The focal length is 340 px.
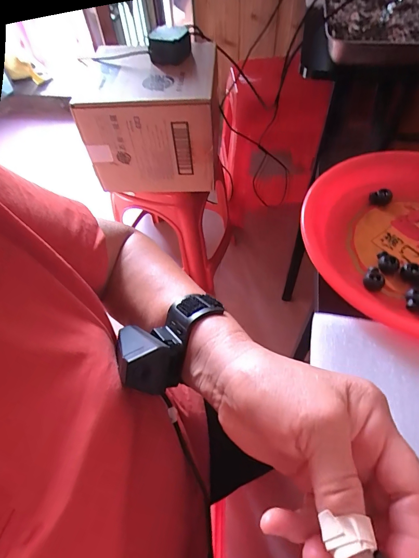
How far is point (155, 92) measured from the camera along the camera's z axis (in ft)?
2.163

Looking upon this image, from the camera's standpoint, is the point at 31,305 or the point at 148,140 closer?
the point at 31,305

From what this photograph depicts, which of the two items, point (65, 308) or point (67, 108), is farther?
point (67, 108)

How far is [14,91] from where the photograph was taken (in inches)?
68.01

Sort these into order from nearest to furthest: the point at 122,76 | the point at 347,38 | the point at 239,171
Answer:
the point at 347,38
the point at 122,76
the point at 239,171

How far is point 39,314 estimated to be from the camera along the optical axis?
213 mm

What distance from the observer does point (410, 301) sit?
293 millimetres

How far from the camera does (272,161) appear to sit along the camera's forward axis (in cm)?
100.7

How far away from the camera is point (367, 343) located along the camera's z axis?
273 millimetres

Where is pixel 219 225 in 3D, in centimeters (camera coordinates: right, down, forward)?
(3.6, -20.1, 126.4)

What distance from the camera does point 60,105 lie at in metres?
1.642

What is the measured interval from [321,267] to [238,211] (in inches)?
39.47

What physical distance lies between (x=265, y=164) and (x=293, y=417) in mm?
978

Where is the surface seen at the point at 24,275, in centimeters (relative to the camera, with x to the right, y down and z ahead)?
(-11.7, -0.2, 21.5)

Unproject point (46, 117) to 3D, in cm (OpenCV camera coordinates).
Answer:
(-79.8, -79.2, 165.9)

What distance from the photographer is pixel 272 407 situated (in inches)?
7.04

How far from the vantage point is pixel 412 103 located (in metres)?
0.760

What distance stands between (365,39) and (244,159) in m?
0.570

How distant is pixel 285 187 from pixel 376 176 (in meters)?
0.730

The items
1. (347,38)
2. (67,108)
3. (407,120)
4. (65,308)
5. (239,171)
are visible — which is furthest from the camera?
(67,108)

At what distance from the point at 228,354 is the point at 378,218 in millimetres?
238

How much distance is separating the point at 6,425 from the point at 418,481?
0.207 meters

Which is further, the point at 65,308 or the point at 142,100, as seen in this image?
the point at 142,100
